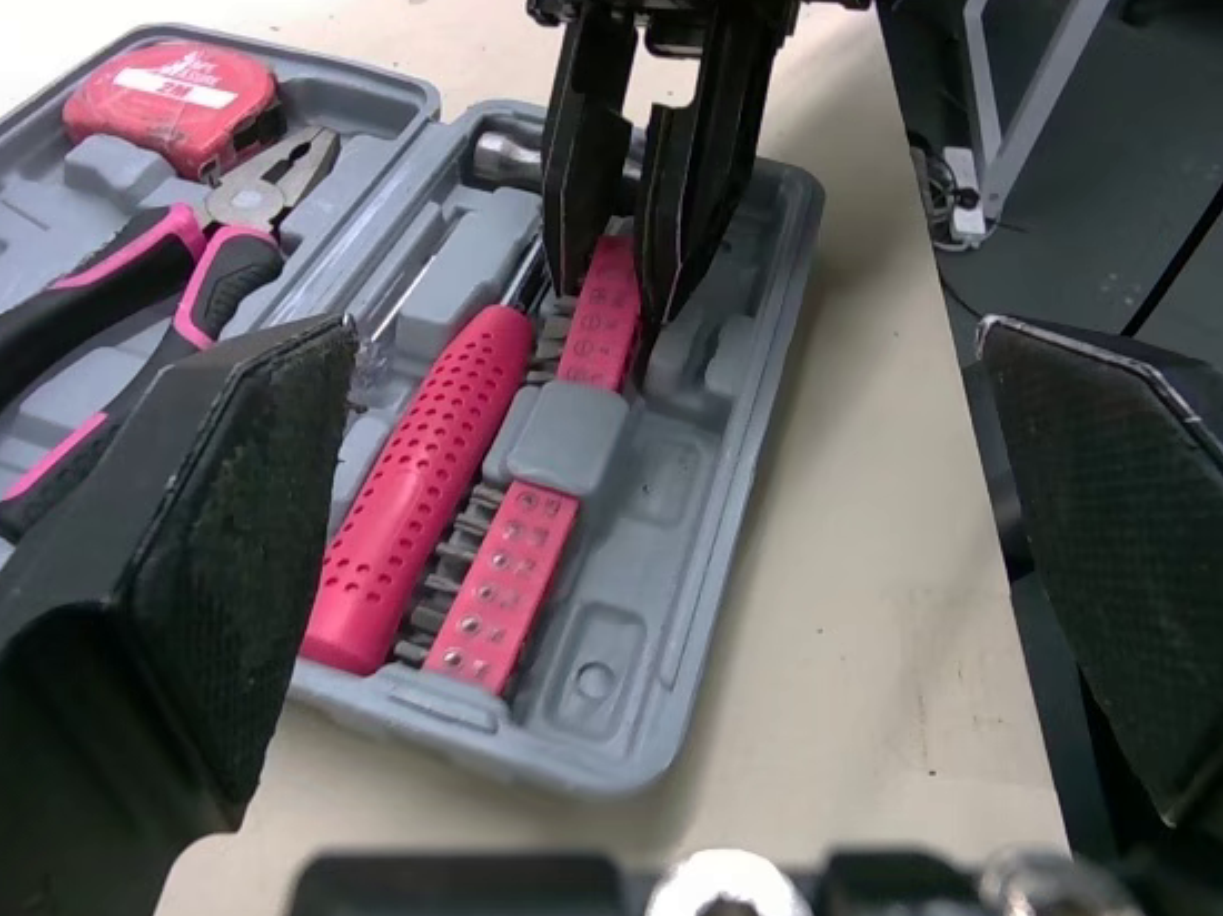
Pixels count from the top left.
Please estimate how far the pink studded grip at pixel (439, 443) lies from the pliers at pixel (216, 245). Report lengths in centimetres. 8.8 cm
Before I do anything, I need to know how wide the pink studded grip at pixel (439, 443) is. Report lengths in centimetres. 2.0 cm
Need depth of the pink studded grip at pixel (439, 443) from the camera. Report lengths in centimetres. 19.4 cm
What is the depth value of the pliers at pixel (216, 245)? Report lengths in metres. 0.225 m
